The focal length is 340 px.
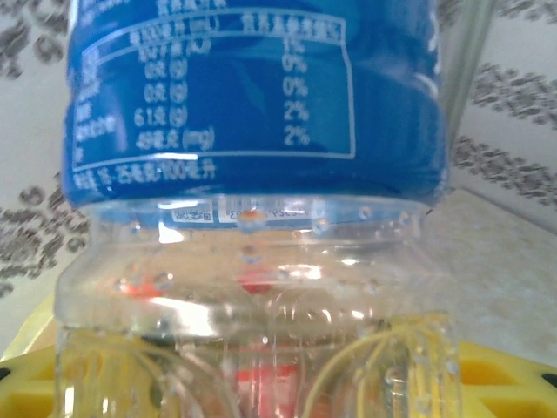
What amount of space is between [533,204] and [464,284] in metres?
0.198

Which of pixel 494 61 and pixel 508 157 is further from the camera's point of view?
pixel 508 157

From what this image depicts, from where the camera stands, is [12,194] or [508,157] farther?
[508,157]

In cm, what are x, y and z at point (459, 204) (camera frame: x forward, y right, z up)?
(64.1, 35.3, 1.4)

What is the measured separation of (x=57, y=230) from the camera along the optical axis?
26.3 cm

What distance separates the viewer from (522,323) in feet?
1.572

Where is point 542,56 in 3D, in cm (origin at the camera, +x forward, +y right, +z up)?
(45.8, 36.5, 21.0)

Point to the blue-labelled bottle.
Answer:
[252, 113]

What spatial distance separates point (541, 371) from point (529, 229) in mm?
647

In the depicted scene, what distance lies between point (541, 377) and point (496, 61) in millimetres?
582

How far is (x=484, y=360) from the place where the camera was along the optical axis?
0.228 ft

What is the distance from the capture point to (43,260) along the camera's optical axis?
26.9 centimetres

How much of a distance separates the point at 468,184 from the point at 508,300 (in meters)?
0.241

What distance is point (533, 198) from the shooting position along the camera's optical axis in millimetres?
574

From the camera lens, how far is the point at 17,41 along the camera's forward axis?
19.5 cm

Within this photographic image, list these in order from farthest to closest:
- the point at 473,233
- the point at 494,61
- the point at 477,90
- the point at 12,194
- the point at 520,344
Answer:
the point at 473,233 > the point at 477,90 > the point at 494,61 > the point at 520,344 > the point at 12,194

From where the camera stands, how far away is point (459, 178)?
2.181ft

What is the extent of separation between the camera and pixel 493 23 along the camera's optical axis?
0.480m
